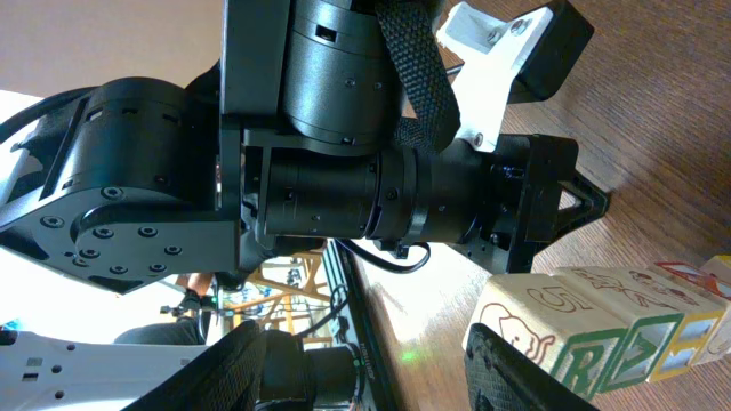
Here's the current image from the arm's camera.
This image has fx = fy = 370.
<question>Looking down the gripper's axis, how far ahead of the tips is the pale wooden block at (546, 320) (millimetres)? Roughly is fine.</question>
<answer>That'd be 8 mm.</answer>
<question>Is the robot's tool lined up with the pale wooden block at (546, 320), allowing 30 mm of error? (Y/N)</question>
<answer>N</answer>
